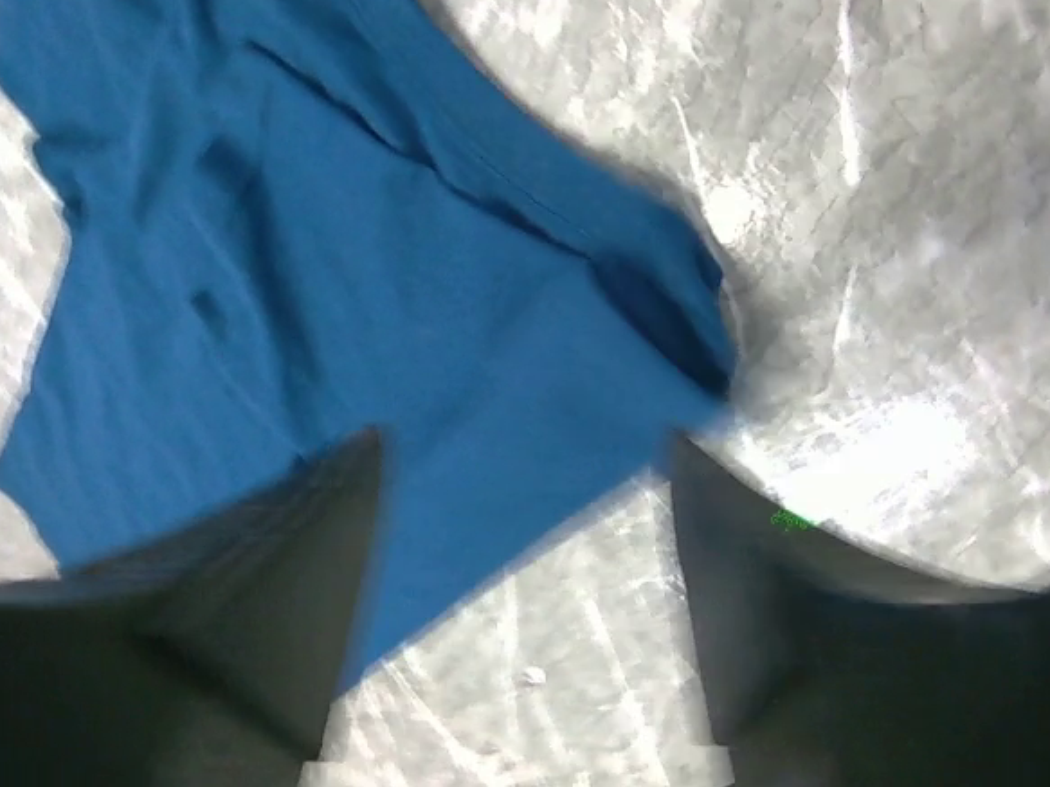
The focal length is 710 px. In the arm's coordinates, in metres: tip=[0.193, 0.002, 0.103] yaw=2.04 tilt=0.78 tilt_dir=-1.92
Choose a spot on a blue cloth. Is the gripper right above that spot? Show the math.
Blue cloth: pixel (330, 240)
Going straight down, the gripper lands at: (696, 333)
Gap right in the picture: about -0.166 m
Gap up in the picture: about 0.013 m
Picture right, in the arm's axes = (cos(yaw), sin(yaw)) = (cos(2.04), sin(2.04)) = (-0.452, 0.892)
Picture up, in the arm's axes = (-sin(yaw), cos(yaw)) = (-0.892, -0.452)
Move = gap right * picture right + gap up * picture up = -0.166 * (-0.452, 0.892) + 0.013 * (-0.892, -0.452) = (0.063, -0.154) m
New position = tip + move = (0.193, 0.002) + (0.063, -0.154) = (0.256, -0.152) m
Distance to move = sqrt(0.063^2 + (-0.154)^2) = 0.166 m
Lined up (within 0.02 m)? 0.166 >= 0.02, so no
